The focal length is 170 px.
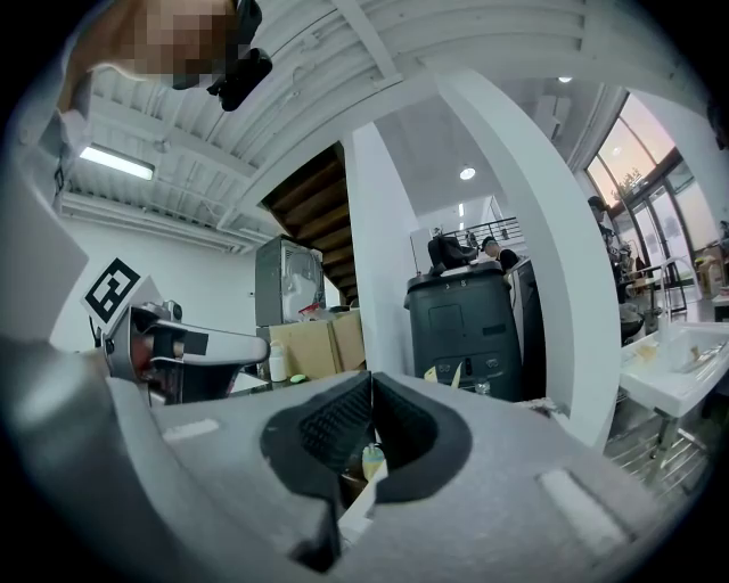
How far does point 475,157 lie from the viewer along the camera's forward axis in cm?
417.7

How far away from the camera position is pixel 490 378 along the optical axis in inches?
25.93

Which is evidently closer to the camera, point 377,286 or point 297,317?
point 377,286

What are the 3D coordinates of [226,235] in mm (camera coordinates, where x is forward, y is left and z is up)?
(2161, 2227, 795)

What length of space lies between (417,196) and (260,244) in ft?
18.002

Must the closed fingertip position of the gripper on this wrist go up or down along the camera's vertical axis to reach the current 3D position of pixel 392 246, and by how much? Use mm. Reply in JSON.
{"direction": "up", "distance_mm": 385}

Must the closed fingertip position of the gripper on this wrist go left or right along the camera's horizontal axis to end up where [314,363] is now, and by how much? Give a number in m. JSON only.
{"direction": "left", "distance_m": 0.268}

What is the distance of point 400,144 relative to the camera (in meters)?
4.097

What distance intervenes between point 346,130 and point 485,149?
1.118 metres

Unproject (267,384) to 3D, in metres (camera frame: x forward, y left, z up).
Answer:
(0.762, 0.543, -0.521)

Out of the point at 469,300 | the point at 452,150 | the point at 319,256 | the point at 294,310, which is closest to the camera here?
the point at 469,300

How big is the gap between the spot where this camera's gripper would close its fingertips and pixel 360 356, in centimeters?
82.1

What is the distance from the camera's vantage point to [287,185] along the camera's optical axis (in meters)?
1.837

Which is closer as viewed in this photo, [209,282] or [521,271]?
[521,271]

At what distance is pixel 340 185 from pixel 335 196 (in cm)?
16.4

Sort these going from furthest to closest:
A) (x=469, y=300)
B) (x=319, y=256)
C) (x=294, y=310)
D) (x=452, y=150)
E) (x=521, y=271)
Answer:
(x=452, y=150) > (x=319, y=256) > (x=294, y=310) > (x=521, y=271) > (x=469, y=300)

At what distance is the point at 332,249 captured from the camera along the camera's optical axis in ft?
8.285

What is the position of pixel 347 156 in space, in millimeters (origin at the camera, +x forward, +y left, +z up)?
(1146, 168, 1008)

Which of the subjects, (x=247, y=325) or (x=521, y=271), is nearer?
(x=521, y=271)

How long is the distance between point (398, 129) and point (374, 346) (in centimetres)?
546.0

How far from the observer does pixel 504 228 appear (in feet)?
15.985

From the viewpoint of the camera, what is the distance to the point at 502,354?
2.162 feet

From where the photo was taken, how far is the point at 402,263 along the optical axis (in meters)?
1.595

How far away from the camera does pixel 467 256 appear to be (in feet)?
2.940

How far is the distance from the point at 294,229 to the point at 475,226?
18.404 ft

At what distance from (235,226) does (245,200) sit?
2.394ft

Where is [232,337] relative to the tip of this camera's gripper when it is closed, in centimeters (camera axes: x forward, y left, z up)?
(1.9, 11.4, 0.7)
